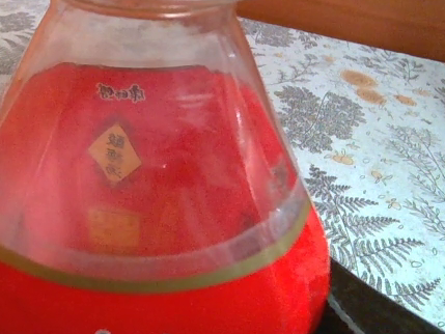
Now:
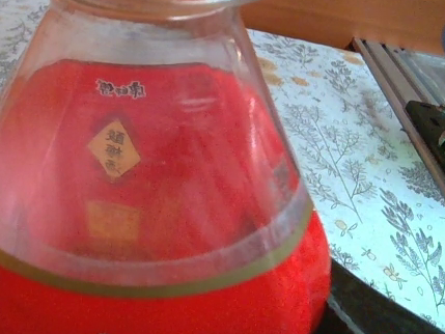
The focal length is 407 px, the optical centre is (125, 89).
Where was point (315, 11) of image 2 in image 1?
[421, 22]
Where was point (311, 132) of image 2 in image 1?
[423, 158]
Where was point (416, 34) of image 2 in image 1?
out of view
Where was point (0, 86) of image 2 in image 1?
hidden
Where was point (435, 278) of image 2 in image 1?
out of view
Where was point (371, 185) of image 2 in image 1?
out of view
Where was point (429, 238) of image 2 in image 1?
out of view
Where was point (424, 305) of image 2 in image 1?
out of view
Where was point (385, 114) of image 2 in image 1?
out of view
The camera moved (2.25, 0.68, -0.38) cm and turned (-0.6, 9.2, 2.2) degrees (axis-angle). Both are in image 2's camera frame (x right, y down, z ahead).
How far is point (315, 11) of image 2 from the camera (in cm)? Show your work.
Same point in image 1: (421, 22)
Lens distortion: too large to triangulate
Depth by eye ≈ 64.4 cm
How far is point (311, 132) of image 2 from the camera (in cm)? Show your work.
Same point in image 1: (423, 158)
Lens distortion: too large to triangulate
Depth by eye ≈ 39.9 cm
